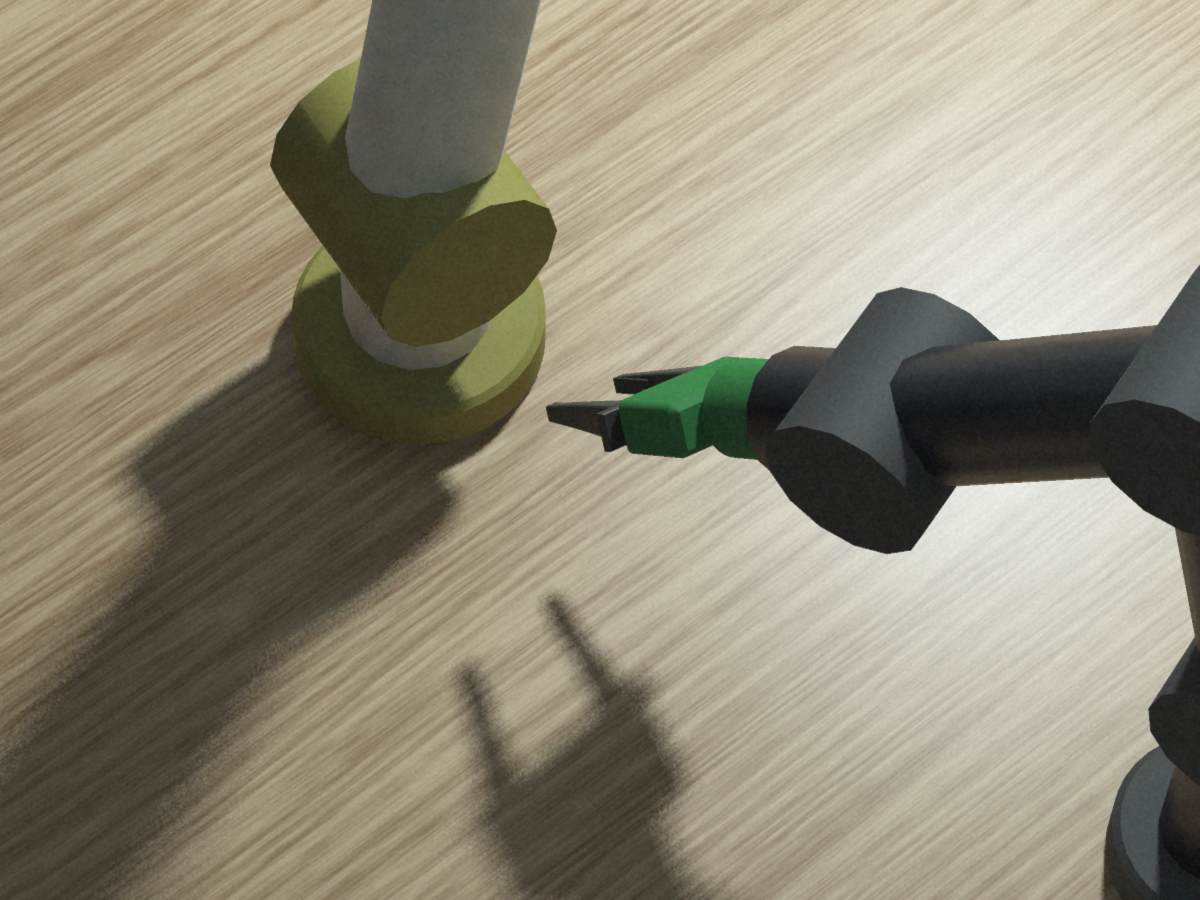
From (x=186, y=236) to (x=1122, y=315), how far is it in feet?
1.79

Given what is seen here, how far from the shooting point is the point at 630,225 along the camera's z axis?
2.18m

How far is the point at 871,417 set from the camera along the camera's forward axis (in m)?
1.76

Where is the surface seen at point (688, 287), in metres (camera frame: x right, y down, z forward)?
(0.051, -0.094, 2.160)

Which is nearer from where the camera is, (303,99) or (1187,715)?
(1187,715)

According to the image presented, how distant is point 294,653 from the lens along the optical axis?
2.03 meters

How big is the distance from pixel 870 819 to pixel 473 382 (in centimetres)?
33.4

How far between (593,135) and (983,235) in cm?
24.0

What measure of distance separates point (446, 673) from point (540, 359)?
0.20m

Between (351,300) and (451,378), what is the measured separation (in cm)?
7.3

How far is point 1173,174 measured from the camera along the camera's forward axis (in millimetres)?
2208

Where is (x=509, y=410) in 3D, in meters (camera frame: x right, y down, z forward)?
(-0.051, -0.022, 2.108)

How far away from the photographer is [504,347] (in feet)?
6.87

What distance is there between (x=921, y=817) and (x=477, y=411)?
0.34m

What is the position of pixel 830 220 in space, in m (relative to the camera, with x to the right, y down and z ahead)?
(0.135, -0.135, 2.187)

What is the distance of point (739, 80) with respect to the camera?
7.351ft

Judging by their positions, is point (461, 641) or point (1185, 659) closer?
point (1185, 659)

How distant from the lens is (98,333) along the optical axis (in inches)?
84.17

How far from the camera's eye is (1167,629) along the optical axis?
6.707 ft

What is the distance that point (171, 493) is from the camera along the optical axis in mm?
2082

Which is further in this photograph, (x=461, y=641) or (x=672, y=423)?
(x=461, y=641)
